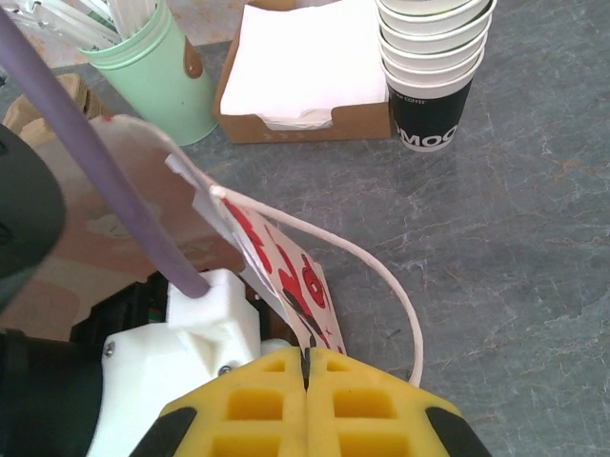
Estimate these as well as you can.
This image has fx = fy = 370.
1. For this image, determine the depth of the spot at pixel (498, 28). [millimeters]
464 millimetres
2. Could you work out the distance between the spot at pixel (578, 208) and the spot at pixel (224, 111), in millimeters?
380 millimetres
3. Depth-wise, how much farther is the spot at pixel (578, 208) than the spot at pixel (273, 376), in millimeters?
270 millimetres
